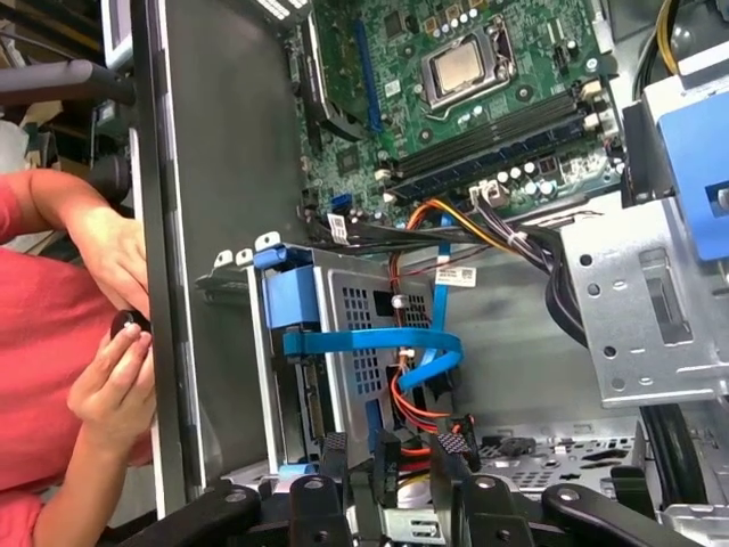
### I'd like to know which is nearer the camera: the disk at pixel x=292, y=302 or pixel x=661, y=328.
pixel x=661, y=328

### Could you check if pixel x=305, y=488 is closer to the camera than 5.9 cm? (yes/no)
no

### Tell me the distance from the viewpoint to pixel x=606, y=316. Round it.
14 cm

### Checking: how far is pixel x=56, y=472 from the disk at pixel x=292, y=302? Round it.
62 cm

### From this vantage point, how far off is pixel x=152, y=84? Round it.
28 cm

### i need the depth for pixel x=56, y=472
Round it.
63 cm

